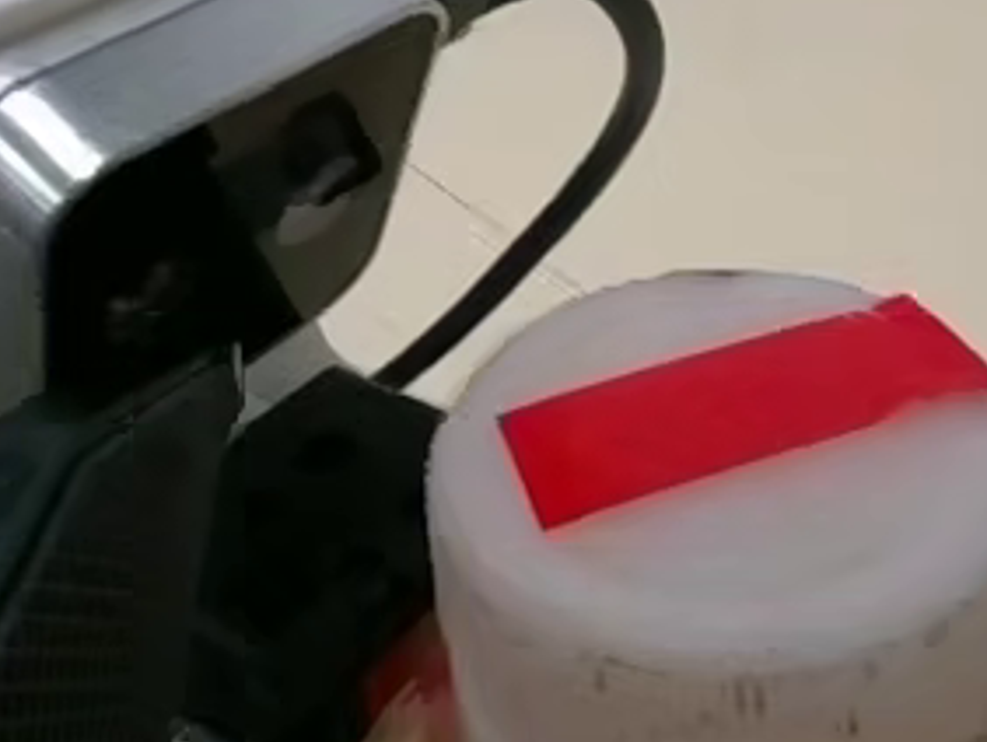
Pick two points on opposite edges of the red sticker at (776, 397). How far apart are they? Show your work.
Actual size ≈ 3.3 cm
Opposite edges: (513, 467), (970, 347)
Size in pixels = √((970 − 513)² + (467 − 347)²) = 472 px
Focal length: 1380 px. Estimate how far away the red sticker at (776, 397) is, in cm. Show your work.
Depth = focal length × actual size / size in pixels = 1380 × 3.3 / 472 = 9.6 cm
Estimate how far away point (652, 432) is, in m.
0.091
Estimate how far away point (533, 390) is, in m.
0.098
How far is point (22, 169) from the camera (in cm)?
9.7
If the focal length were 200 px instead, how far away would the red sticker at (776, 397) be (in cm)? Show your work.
Depth = focal length × actual size / size in pixels = 200 × 3.3 / 472 = 1.4 cm
